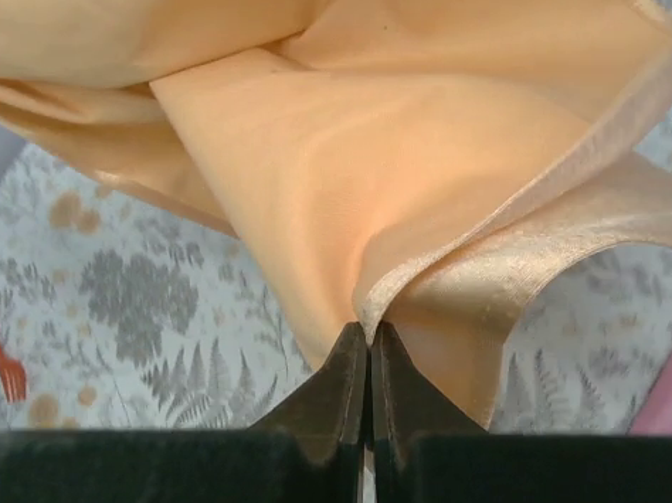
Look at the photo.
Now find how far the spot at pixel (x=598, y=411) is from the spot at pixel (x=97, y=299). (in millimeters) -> 486 millimeters or so.
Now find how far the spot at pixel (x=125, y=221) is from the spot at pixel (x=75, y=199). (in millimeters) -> 82 millimeters or so.
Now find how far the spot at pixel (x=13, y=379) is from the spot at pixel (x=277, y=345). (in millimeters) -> 309 millimeters or so.
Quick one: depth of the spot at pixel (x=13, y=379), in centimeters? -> Around 60.2 centimeters.
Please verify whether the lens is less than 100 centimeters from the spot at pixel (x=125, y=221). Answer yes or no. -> Yes.
